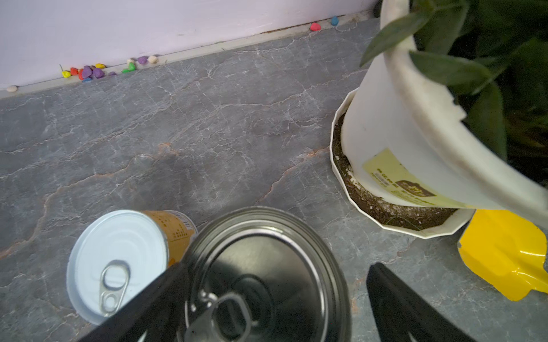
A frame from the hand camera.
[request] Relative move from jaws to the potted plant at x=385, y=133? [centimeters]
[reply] 7.0 centimetres right, then 5.0 centimetres up, then 5.7 centimetres forward
